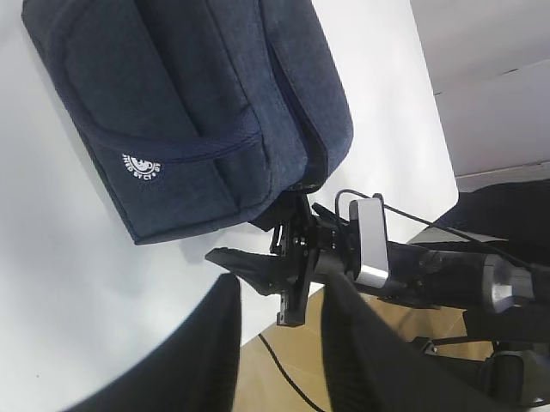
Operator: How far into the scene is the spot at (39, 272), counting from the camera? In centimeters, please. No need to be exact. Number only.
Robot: 36
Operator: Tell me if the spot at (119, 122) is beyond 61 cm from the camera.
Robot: no
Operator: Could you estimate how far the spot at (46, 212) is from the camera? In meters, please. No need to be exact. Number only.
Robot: 0.37
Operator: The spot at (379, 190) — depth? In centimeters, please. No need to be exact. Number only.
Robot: 74
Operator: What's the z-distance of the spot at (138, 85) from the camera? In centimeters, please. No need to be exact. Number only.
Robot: 31
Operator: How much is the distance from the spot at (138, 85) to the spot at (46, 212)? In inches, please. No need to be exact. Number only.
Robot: 6
